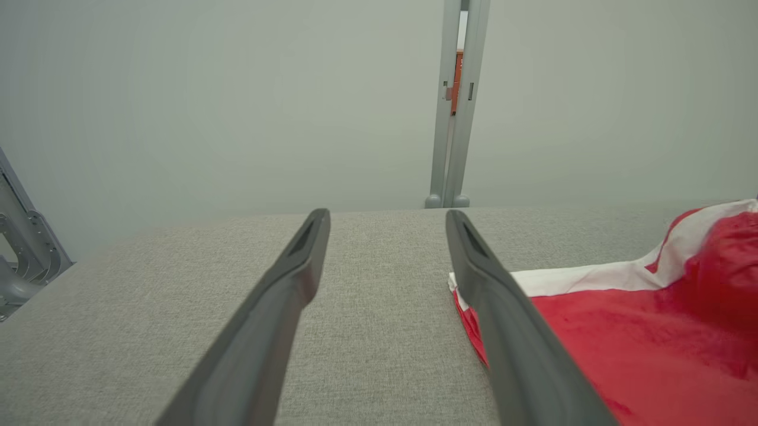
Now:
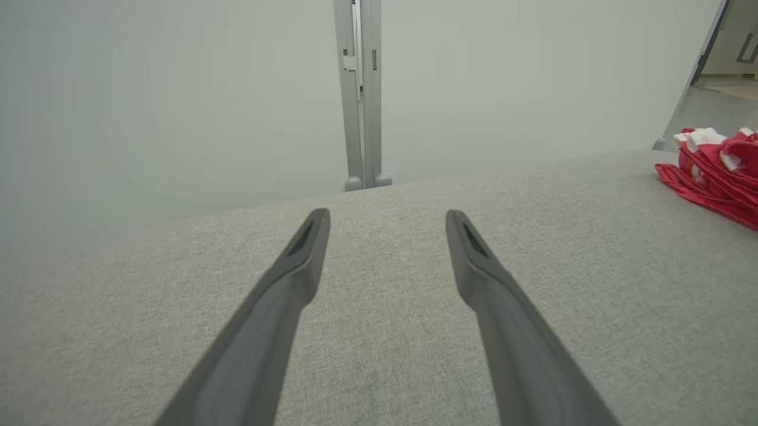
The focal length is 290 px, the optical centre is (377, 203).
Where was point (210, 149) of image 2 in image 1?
[317, 157]
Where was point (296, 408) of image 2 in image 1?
[435, 368]
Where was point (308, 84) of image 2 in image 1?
[408, 109]
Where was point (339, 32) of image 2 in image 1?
[442, 65]
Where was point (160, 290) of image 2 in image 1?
hidden
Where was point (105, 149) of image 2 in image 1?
[236, 149]
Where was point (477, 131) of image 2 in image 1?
[561, 163]
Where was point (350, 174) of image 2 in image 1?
[431, 191]
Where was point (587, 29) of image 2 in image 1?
[690, 71]
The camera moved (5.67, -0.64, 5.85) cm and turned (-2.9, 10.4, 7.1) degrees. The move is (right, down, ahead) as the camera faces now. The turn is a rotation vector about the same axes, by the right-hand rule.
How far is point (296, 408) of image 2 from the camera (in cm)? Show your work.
Same point in image 1: (435, 368)
Lens distortion: small
Corrected for the turn = (435, 368) rotated by (2.9, -10.4, -7.1) degrees = (399, 341)
Parallax in x = 399 − 296 = 103 px
Pixels from centre = 399 − 377 = 22 px
Depth = (focal length × move right − pixels from centre × move ahead) / parallax = (290 × 5.67 − 22 × 5.85) / 103 = (1644.3 − 128.7) / 103 = 1515.6 / 103 = 14.7 cm
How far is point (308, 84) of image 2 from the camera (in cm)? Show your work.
Same point in image 1: (408, 109)
Lens distortion: small
Corrected for the turn = (408, 109) rotated by (2.9, -10.4, -7.1) degrees = (342, 93)
Parallax in x = 342 − 308 = 34 px
Pixels from centre = 342 − 377 = -35 px
Depth = (focal length × move right − pixels from centre × move ahead) / parallax = (290 × 5.67 − (-35) × 5.85) / 34 = (1644.3 − (-204.75)) / 34 = 1849.05 / 34 = 54.4 cm
